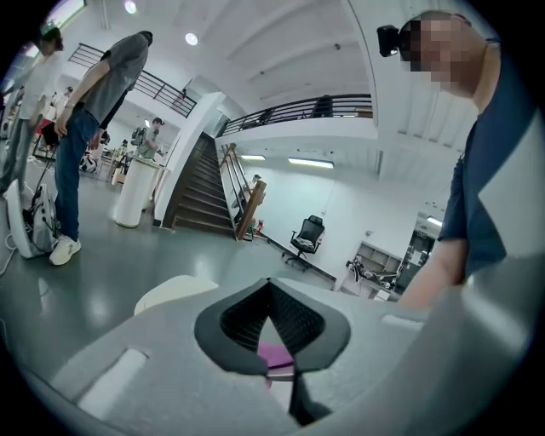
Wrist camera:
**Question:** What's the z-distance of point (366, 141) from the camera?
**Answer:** Its depth is about 148.8 cm.

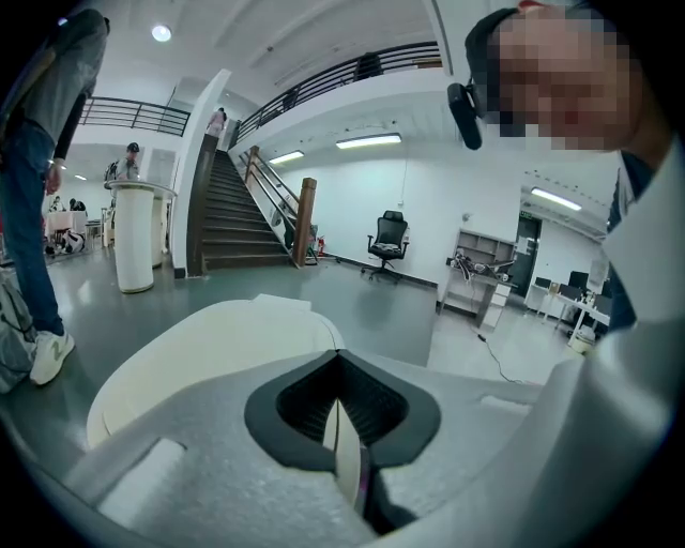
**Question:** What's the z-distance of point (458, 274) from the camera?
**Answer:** Its depth is about 209.4 cm.

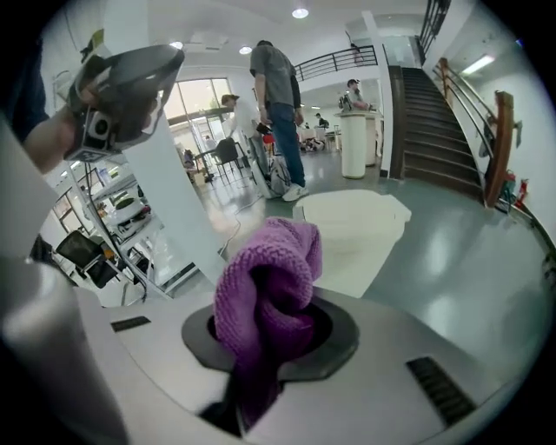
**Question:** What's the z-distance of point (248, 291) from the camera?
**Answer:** Its depth is about 6.5 cm.

